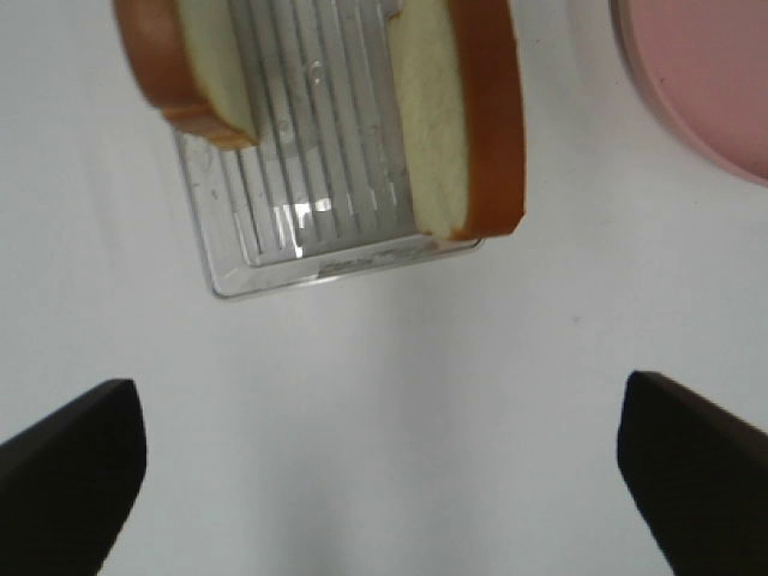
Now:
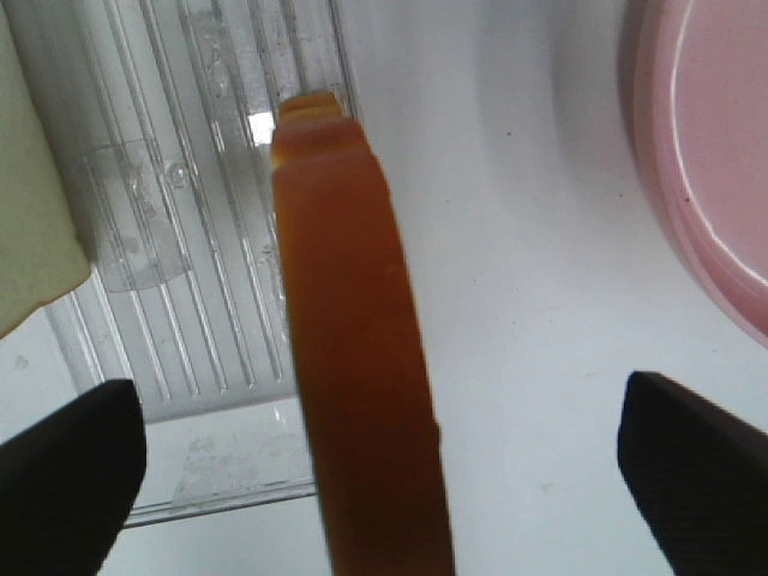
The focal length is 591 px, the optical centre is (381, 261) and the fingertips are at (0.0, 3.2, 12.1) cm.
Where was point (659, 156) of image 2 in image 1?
[639, 44]
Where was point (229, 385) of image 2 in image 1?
[343, 232]
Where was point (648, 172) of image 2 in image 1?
[636, 65]
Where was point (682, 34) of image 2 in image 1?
out of view
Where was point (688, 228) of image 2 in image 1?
[667, 100]
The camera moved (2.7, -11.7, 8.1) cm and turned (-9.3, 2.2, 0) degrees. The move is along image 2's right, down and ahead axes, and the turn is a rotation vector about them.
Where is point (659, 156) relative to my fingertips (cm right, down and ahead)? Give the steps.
In image 1: (639, 44)
Lens distortion: small
With the camera's turn undone = (639, 44) rotated by (9.3, -2.2, 0) degrees = (631, -68)
Disparity in y = -68 − 156 = -224 px
Pixels from centre = -68 − 261 = -329 px
Depth = (focal length × move down − pixels from centre × move ahead) ÷ disparity = (591 × (-11.7) − (-329) × 8.1) ÷ (-224) = (-6914.7 − (-2664.9)) ÷ (-224) = -4249.8 ÷ (-224) = 19.0 cm
Right of the camera = (x − centre x) × depth ÷ focal length = (659 − 381) × 19.0 ÷ 591 = 8.9 cm
Down from the camera = (y − centre y) × depth ÷ focal length = (156 − 261) × 19.0 ÷ 591 = -3.4 cm
From the fingertips = (right, down, depth) − fingertips = (8.9, -3.4, 19.0) − (0.0, 3.2, 12.1) = (8.9, -6.6, 6.9) cm
If I closed now, would that point be between the fingertips? no
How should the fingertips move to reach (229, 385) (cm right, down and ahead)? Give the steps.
In image 1: (343, 232)
Lens distortion: small
With the camera's turn undone = (343, 232) rotated by (9.3, -2.2, 0) degrees = (319, 134)
Disparity in y = 134 − 385 = -251 px
Pixels from centre = 134 − 261 = -127 px
Depth = (focal length × move down − pixels from centre × move ahead) ÷ disparity = (591 × (-11.7) − (-127) × 8.1) ÷ (-251) = (-6914.7 − (-1028.7)) ÷ (-251) = -5886 ÷ (-251) = 23.5 cm
Right of the camera = (x − centre x) × depth ÷ focal length = (229 − 381) × 23.5 ÷ 591 = -6.0 cm
Down from the camera = (y − centre y) × depth ÷ focal length = (385 − 261) × 23.5 ÷ 591 = 4.9 cm
From the fingertips = (right, down, depth) − fingertips = (-6.0, 4.9, 23.5) − (0.0, 3.2, 12.1) = (-6.0, 1.7, 11.4) cm
If I closed now, would that point be between the fingertips? no
